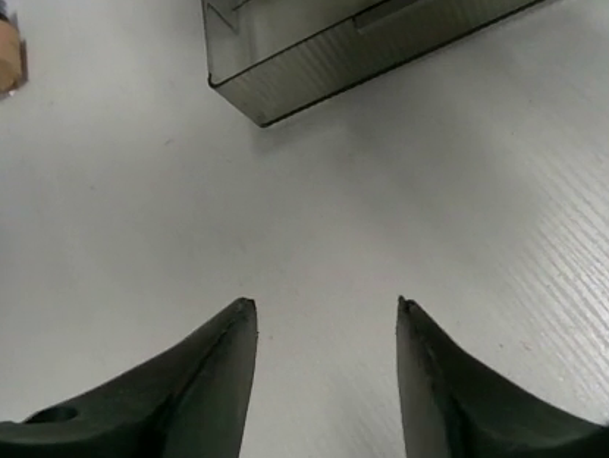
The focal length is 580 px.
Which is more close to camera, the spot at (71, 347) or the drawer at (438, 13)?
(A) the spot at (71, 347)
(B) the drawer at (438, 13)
(B) the drawer at (438, 13)
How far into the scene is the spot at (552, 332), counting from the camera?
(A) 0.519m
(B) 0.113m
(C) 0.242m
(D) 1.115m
(C) 0.242m
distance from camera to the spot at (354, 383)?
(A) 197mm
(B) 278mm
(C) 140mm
(B) 278mm
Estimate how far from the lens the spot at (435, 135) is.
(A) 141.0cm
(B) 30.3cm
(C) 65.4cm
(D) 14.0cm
(B) 30.3cm
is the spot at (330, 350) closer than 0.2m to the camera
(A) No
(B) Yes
(A) No
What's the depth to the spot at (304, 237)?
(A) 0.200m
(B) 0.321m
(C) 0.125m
(B) 0.321m
